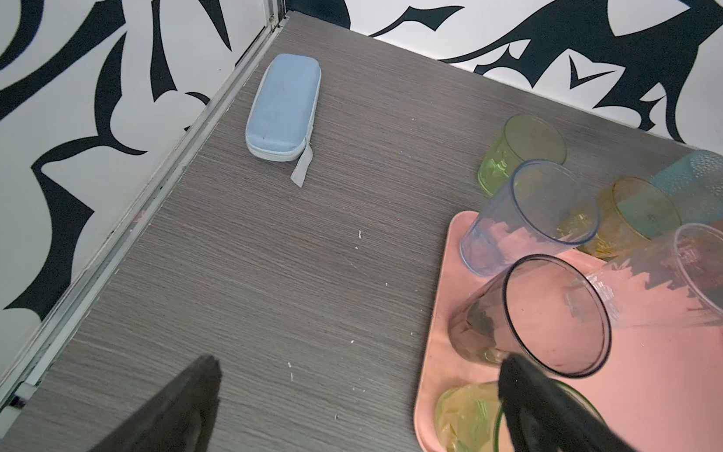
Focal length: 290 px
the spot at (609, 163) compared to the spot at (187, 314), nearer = the spot at (187, 314)
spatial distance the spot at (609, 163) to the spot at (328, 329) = 53 cm
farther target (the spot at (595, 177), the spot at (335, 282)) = the spot at (595, 177)
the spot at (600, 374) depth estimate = 36 cm
